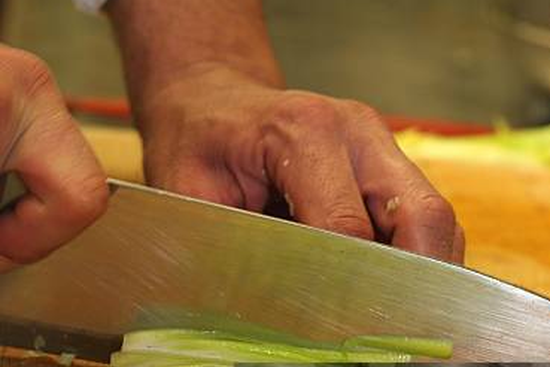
**Question:** I'm curious how wide the green vegetable piece at <401, 345> is.
**Answer:** Approx. 9 millimetres

**Question:** What depth would a depth sensor at the camera report for the green vegetable piece at <401, 345>?
**Answer:** Approx. 738 millimetres

**Question:** Compute the depth of the sliced celery stick at <224, 348> in camera coordinates.
**Answer:** Approx. 745 millimetres

